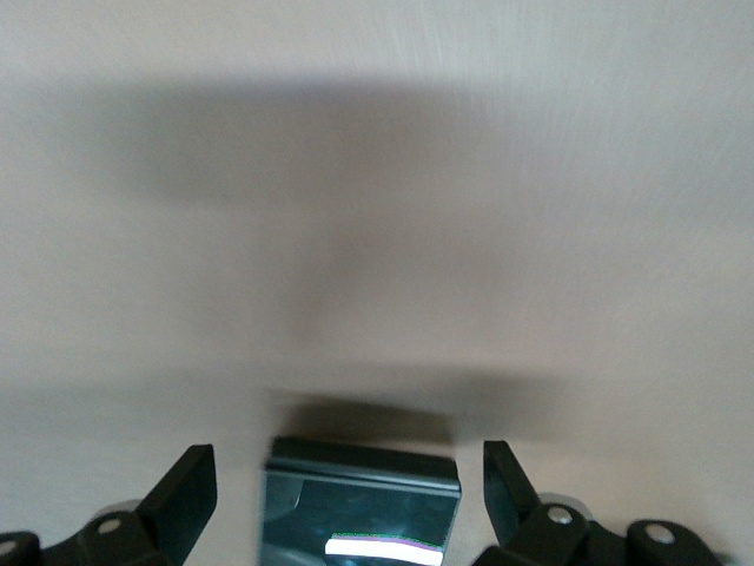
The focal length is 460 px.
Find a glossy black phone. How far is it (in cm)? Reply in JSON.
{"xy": [359, 507], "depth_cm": 15.2}
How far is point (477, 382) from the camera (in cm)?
15.5
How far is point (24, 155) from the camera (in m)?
0.131
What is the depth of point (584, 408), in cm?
15.8
